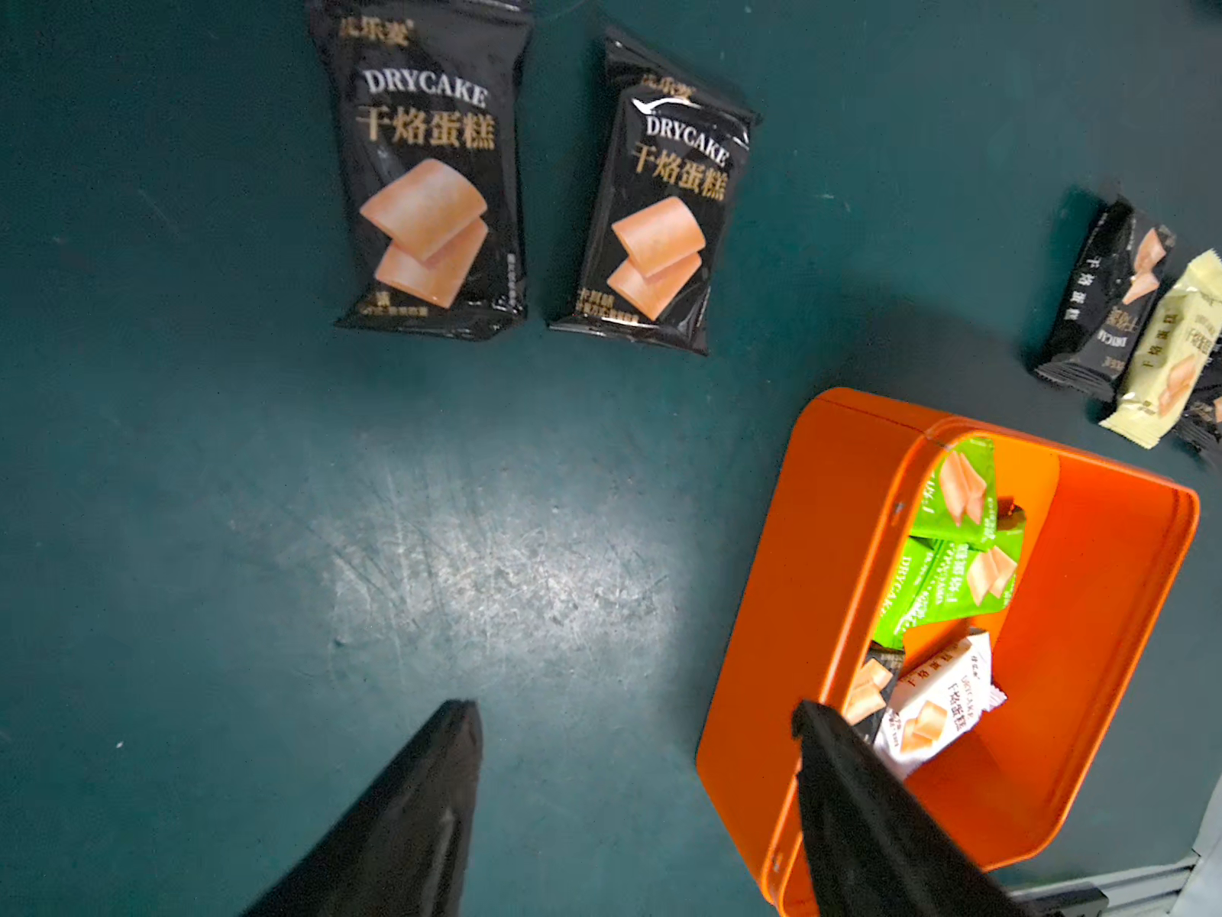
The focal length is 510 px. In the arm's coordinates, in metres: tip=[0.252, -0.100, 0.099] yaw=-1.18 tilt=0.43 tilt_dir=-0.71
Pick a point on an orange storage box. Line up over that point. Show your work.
Orange storage box: pixel (1112, 520)
Spot straight below the gripper: (540, 535)
Offset right in the picture ≈ 0.270 m
Offset up in the picture ≈ -0.028 m (measured parallel to the ground, though from here the point appears above the landing spot)
Picture right, in the arm's axes = (cos(yaw), sin(yaw)) = (cos(-1.18), sin(-1.18)) = (0.381, -0.925)
Picture up, in the arm's axes = (-sin(yaw), cos(yaw)) = (0.925, 0.381)
Move = offset right × picture right + offset up × picture up = 0.270 × (0.381, -0.925) + (-0.028) × (0.925, 0.381) = (0.077, -0.260) m
Goal = tip + move = (0.252, -0.100) + (0.077, -0.260) = (0.329, -0.360) m
Distance to move = √(0.077² + (-0.260)²) = 0.271 m
Lined up to begin with (within 0.02 m)? 0.271 ≥ 0.02, so no
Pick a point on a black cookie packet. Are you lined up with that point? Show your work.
Black cookie packet: pixel (1116, 275)
Spot straight below the gripper: (540, 535)
Offset right in the picture ≈ 0.261 m
Offset up in the picture ≈ 0.079 m
Picture right, in the arm's axes = (cos(yaw), sin(yaw)) = (cos(-1.18), sin(-1.18)) = (0.381, -0.925)
Picture up, in the arm's axes = (-sin(yaw), cos(yaw)) = (0.925, 0.381)
Move = offset right × picture right + offset up × picture up = 0.261 × (0.381, -0.925) + 0.079 × (0.925, 0.381) = (0.173, -0.211) m
Goal = tip + move = (0.252, -0.100) + (0.173, -0.211) = (0.425, -0.311) m
Distance to move = √(0.173² + (-0.211)²) = 0.273 m
Lined up (within 0.02 m)? 0.273 ≥ 0.02, so no
